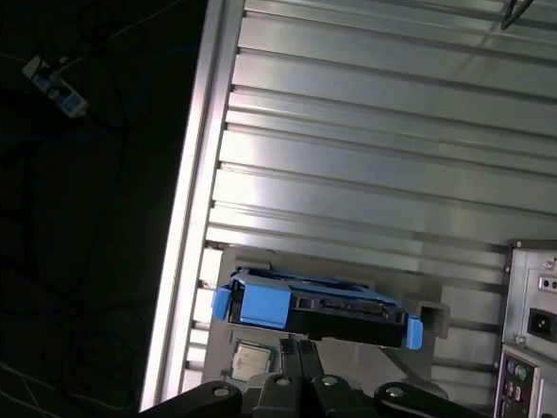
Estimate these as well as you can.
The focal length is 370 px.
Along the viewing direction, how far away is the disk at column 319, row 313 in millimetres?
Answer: 212 mm
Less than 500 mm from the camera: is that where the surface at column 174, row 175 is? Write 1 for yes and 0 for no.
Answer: 0
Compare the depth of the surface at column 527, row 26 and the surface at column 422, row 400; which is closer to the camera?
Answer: The surface at column 422, row 400
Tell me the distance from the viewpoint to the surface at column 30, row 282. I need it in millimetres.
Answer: 1144 mm
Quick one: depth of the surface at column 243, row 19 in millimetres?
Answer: 382 mm
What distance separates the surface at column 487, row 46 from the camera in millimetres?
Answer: 388 mm
